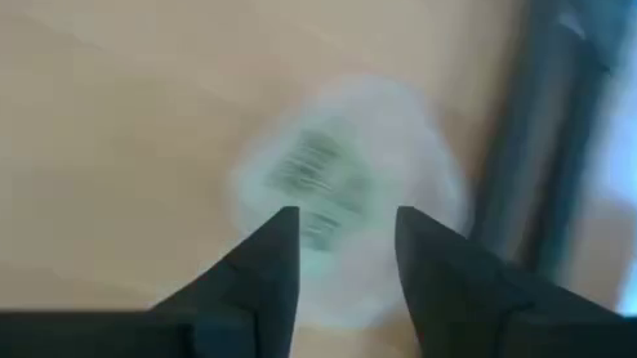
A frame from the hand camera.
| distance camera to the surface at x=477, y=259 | 0.08 m |
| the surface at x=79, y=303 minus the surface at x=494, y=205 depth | -0.08 m |
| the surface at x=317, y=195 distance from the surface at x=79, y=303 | 0.11 m |
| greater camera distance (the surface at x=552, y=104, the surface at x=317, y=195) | the surface at x=552, y=104 |
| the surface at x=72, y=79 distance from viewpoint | 0.16 m |
